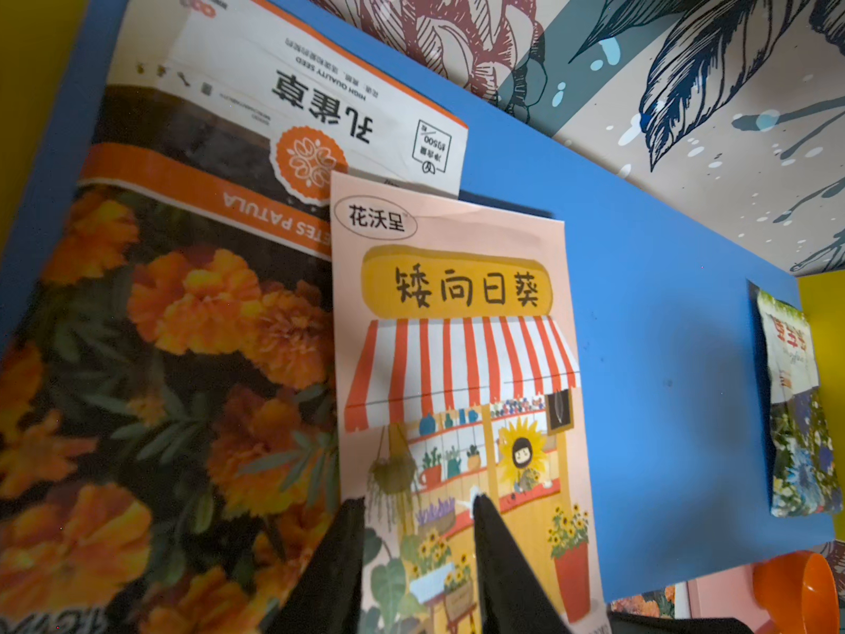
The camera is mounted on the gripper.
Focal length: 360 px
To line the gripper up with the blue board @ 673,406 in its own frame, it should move 5.5 inches right and 1.8 inches down.
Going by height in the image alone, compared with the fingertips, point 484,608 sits lower.
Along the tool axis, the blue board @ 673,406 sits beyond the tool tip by 3.6 inches.
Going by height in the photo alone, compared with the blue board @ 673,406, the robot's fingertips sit lower.
